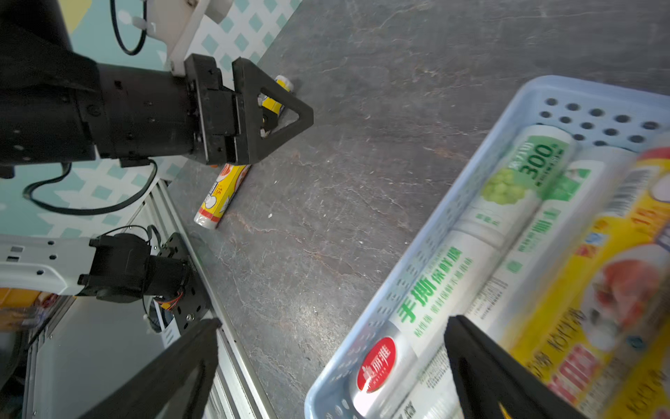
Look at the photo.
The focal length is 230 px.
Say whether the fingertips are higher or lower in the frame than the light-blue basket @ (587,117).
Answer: lower
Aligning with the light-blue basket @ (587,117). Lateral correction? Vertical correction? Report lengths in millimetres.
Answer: right 212mm; up 61mm
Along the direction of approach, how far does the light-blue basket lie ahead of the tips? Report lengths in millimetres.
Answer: approx. 142mm
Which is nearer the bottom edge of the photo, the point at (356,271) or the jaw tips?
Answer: the jaw tips
